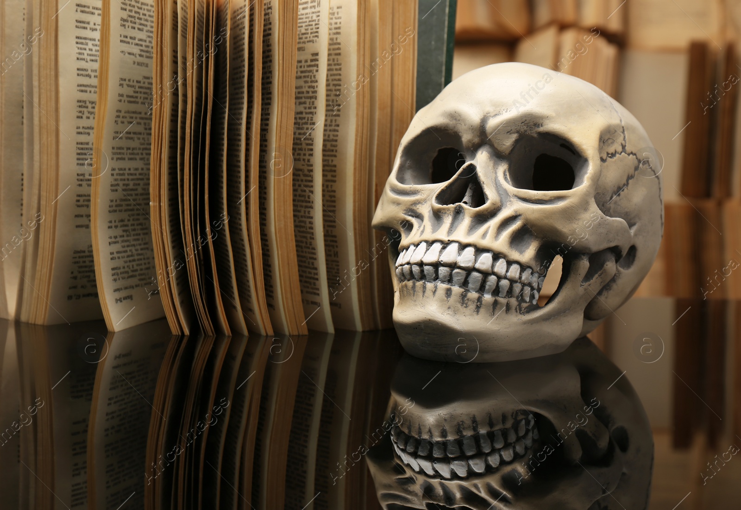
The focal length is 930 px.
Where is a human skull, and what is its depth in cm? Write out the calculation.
Location: (517, 213)
Edges: (426, 358), (597, 89)
Apparent size = √((597 - 426)² + (358 - 89)²) = 319 px
True size ≈ 12.5 cm
Depth = focal length · true size / apparent size = 930 · 12.5 / 319 = 36.4 cm
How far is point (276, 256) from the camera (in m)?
0.391
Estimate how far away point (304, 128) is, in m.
0.401
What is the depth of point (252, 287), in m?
0.389
